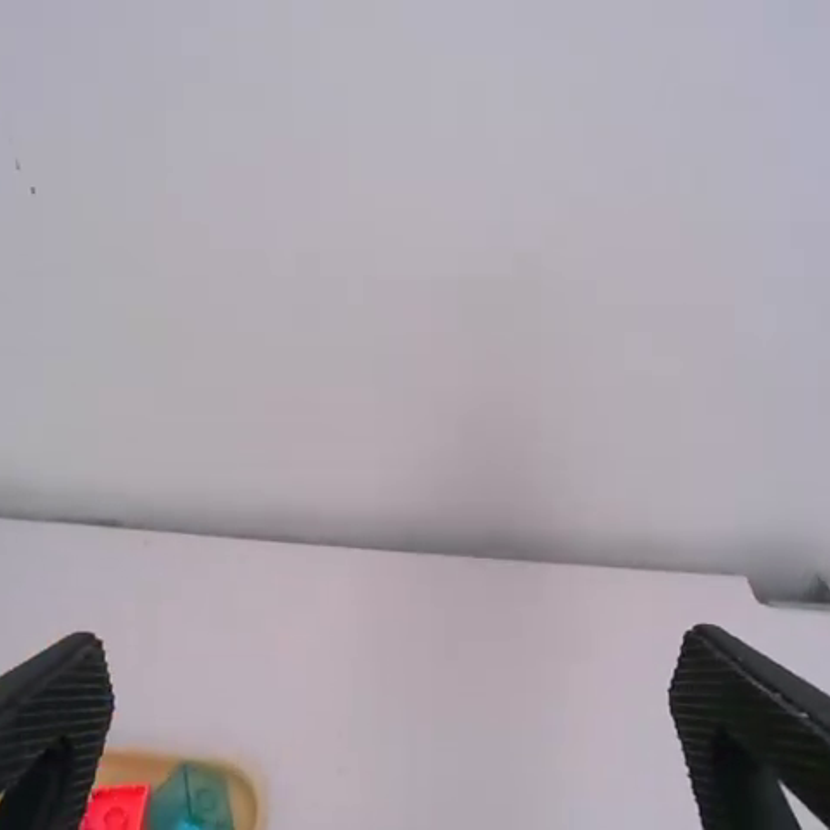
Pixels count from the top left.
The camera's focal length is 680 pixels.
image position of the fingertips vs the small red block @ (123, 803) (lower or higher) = higher
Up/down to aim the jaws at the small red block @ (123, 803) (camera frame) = down
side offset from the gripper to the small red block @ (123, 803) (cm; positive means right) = -14.4
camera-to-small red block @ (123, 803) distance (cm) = 36.0
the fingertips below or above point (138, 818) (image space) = above
